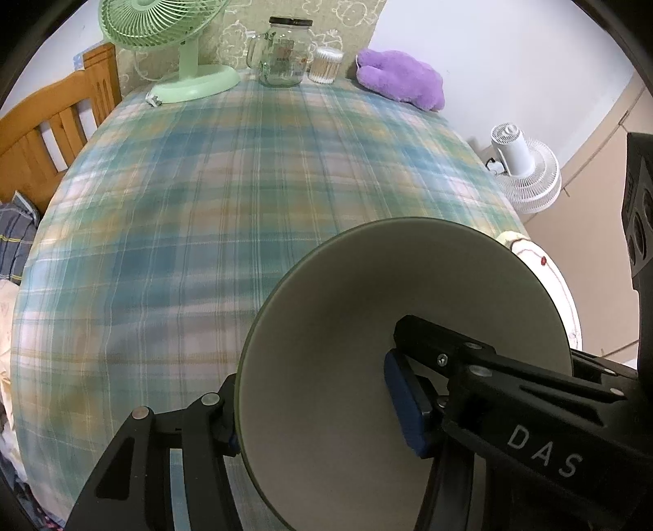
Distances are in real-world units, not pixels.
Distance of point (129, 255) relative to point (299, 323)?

approximately 17.1 cm

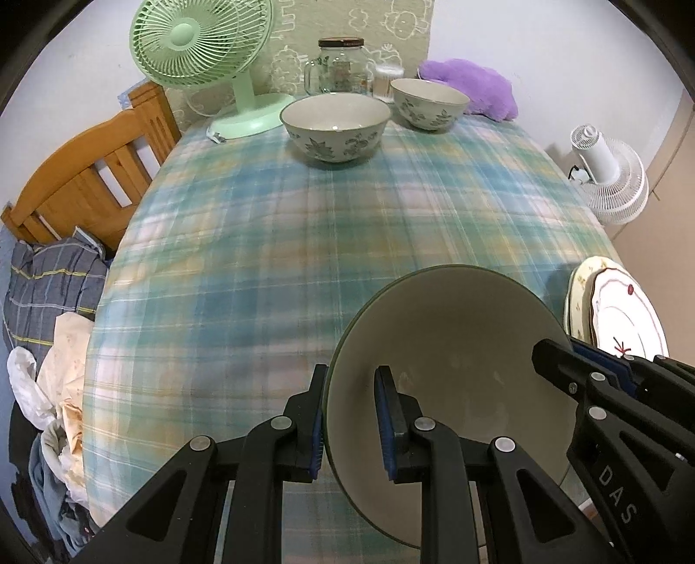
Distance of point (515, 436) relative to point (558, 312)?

approximately 16.0 cm

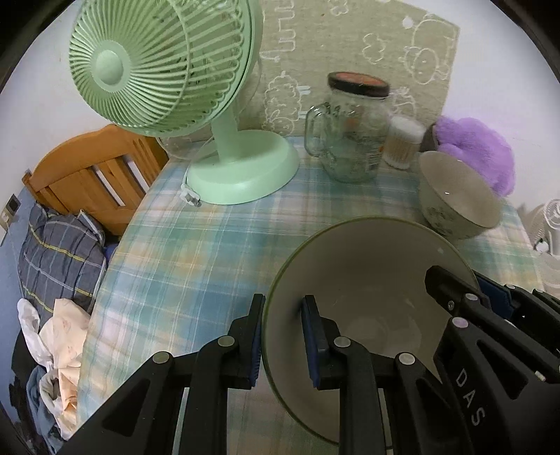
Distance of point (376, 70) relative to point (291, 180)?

approximately 23.5 cm

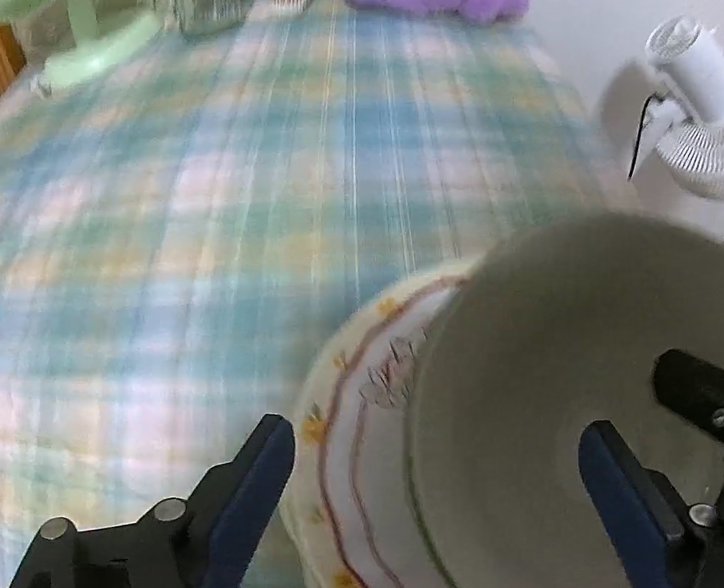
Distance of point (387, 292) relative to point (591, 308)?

approximately 10.1 cm

